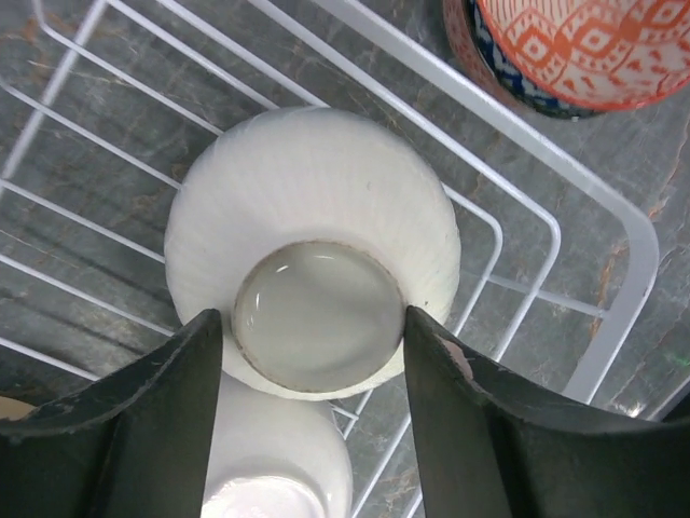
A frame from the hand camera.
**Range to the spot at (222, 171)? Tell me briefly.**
Looks like 14.8 centimeters.

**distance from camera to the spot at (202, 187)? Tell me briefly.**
The camera is 14.9 centimeters from the spot at (202, 187).

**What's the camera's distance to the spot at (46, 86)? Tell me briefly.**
It's roughly 19.4 centimeters from the lens.

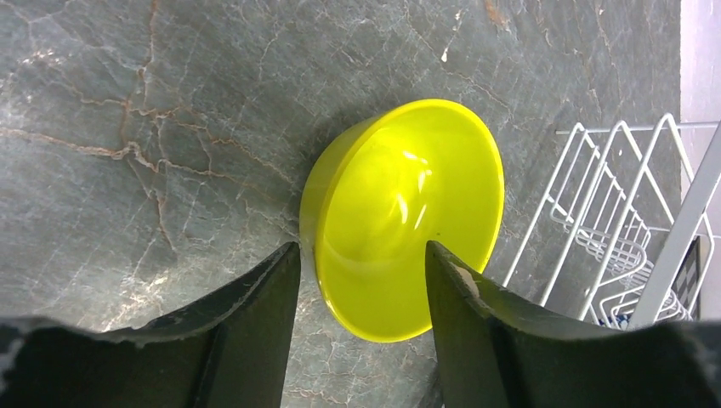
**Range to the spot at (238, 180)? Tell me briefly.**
Looks like 16.4 centimeters.

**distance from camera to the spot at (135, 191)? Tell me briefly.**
The camera is 14.2 centimeters from the spot at (135, 191).

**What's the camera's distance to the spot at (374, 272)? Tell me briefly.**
It's roughly 20.5 centimeters from the lens.

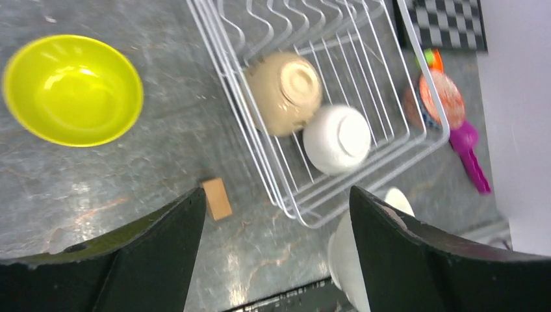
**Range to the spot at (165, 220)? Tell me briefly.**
Looks like 9.7 centimeters.

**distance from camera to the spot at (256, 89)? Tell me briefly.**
The camera is 34.7 centimeters from the spot at (256, 89).

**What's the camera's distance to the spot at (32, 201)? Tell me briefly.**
It's roughly 29.4 centimeters from the lens.

